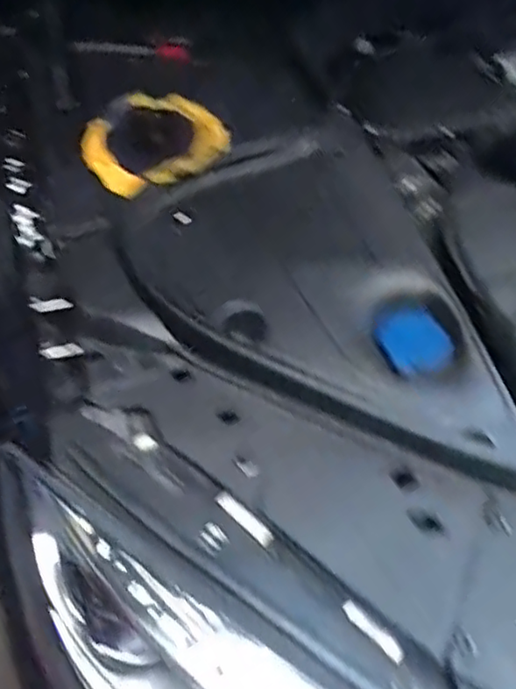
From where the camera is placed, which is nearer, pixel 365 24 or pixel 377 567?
pixel 377 567

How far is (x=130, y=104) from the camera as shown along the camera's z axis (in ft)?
2.623

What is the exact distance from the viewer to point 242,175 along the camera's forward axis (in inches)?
29.96

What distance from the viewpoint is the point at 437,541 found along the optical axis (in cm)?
57.8

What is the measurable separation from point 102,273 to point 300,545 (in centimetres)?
35.2

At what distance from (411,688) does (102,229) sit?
0.525 meters

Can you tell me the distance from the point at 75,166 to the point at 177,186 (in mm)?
136

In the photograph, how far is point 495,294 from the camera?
0.746 m

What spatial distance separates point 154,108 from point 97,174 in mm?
136

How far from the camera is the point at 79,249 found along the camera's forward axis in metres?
0.710

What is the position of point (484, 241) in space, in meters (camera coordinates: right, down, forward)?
(0.269, -0.125, 0.801)

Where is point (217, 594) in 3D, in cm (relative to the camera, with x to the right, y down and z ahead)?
(-3.2, 19.4, 52.5)

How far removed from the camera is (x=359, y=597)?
1.859 feet

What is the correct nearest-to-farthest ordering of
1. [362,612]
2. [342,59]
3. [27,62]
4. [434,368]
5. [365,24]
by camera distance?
[362,612] → [434,368] → [27,62] → [342,59] → [365,24]

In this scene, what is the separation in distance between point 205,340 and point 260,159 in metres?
0.260

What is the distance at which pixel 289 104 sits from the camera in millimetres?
861

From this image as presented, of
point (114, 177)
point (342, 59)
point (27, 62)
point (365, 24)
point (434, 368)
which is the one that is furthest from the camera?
point (365, 24)

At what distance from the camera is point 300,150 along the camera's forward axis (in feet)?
2.635

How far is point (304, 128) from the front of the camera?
84.1 cm

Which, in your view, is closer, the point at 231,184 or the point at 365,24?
the point at 231,184

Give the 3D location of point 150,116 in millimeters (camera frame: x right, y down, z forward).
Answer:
(-135, -287, 805)

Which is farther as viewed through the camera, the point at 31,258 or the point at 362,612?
the point at 31,258

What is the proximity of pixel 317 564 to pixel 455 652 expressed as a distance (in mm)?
121
